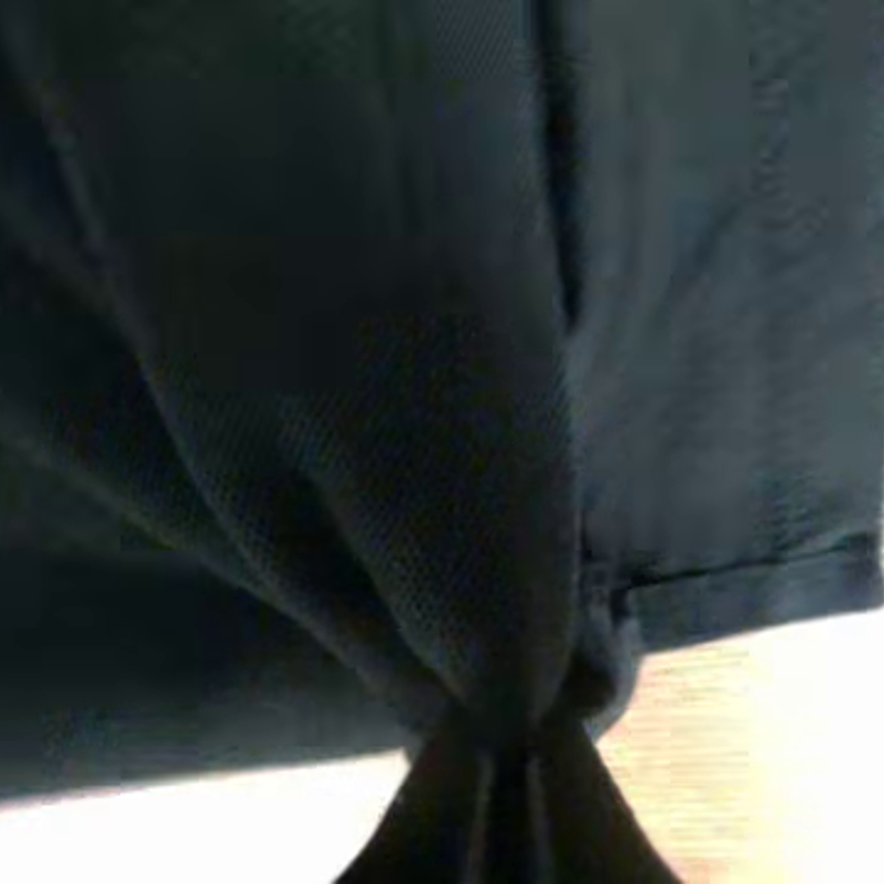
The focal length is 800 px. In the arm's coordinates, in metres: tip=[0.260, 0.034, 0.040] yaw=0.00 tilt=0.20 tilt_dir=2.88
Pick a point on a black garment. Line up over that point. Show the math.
Black garment: at (308, 330)
Where the gripper would land: (558, 543)
Offset right in the picture ≈ -0.040 m
Offset up in the picture ≈ 0.037 m
Picture right, in the arm's axes = (cos(yaw), sin(yaw)) = (cos(0.00), sin(0.00)) = (1.000, 0.000)
Picture up, in the arm's axes = (-sin(yaw), cos(yaw)) = (0.000, 1.000)
Move = offset right · picture right + offset up · picture up = -0.040 · (1.000, 0.000) + 0.037 · (0.000, 1.000) = (-0.040, 0.037) m
New position = tip + move = (0.260, 0.034) + (-0.040, 0.037) = (0.220, 0.071) m
Distance to move = √((-0.040)² + 0.037²) = 0.054 m
Lined up before moving (within 0.02 m)? 0.054 ≥ 0.02, so no
